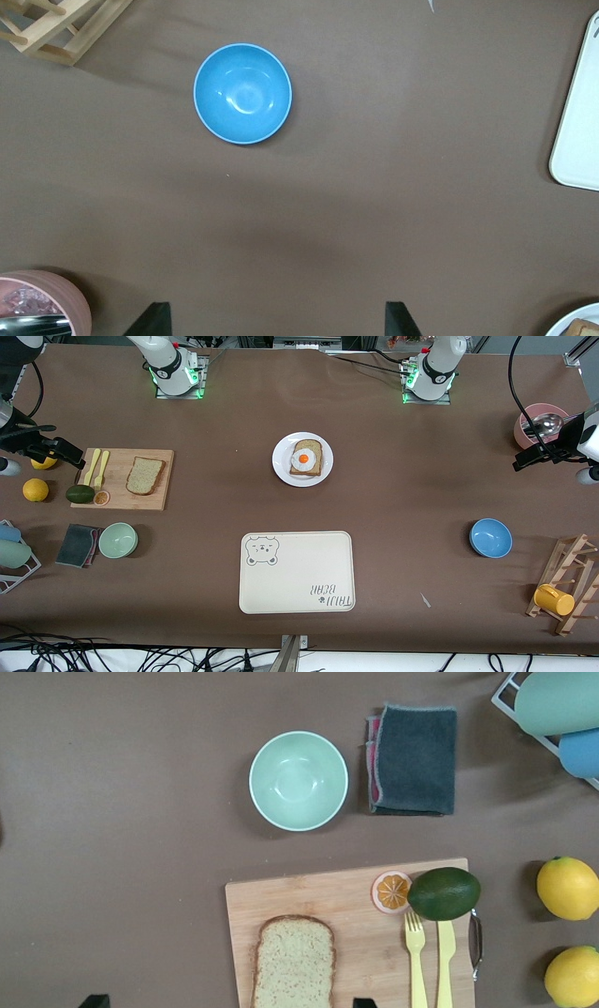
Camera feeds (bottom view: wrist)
Advance the TCP 68 cm along its approach direction: would it remain short of the slice near (294,967)? (yes/no)

No

Left or right of the claw is the slice near (294,967)?

Right

